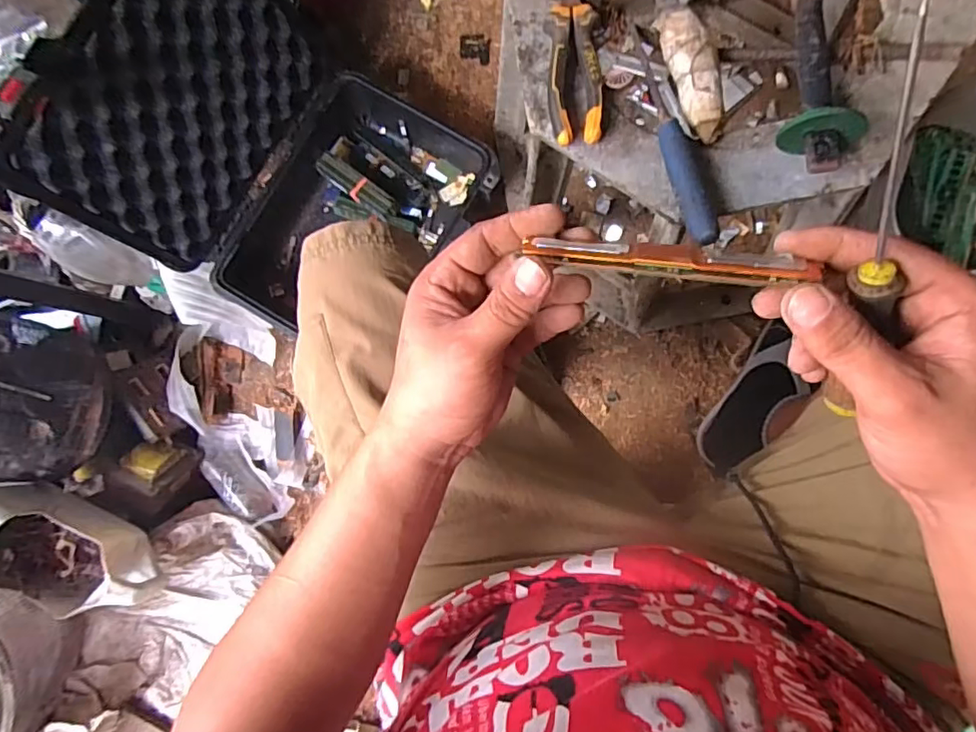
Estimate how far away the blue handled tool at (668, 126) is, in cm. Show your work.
Edge pixels: (633, 24), (707, 246)
Real size across the line of sight ≈ 20.3 cm
Size in the image = √((707 - 633)² + (246 - 24)²) = 234 px
Focal length ≈ 570 px
Depth = focal length × real size / size in the image = 570 × 20.3 / 234 = 49.4 cm
